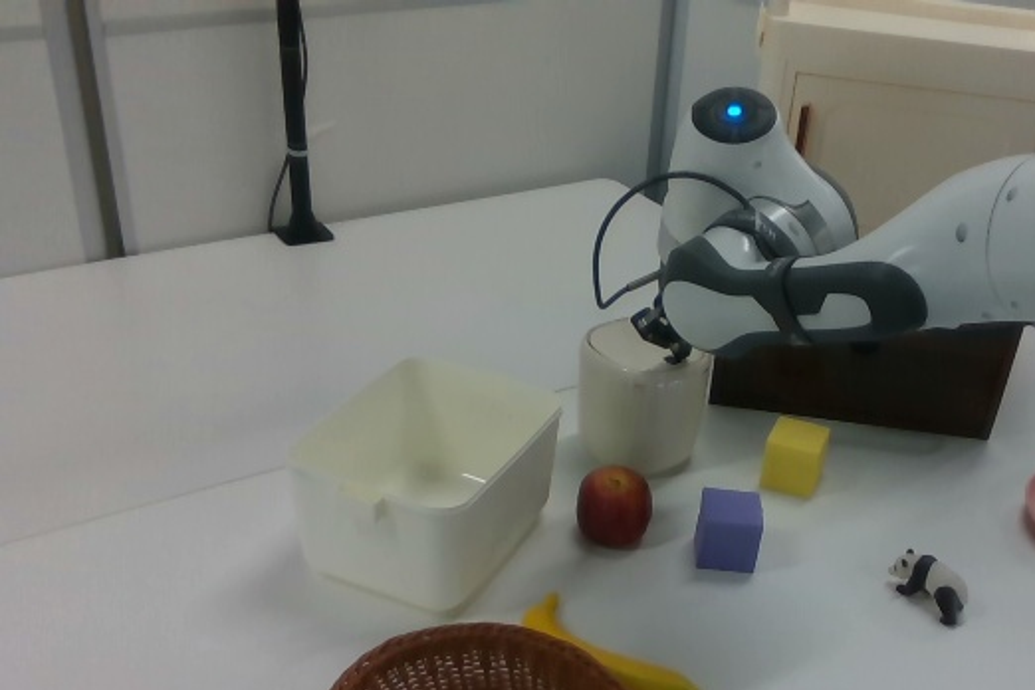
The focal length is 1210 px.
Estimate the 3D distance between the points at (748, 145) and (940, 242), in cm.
22.3
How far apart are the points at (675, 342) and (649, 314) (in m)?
0.071
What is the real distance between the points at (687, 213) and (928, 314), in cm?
28.5
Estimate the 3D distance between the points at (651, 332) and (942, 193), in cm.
42.8
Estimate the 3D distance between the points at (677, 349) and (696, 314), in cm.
32.1
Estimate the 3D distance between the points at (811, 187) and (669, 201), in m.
0.143
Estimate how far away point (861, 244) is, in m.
0.846
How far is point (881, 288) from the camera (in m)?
0.827
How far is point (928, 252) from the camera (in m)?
0.809
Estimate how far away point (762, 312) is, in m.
0.914
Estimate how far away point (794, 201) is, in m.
0.975
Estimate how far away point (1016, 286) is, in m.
0.771
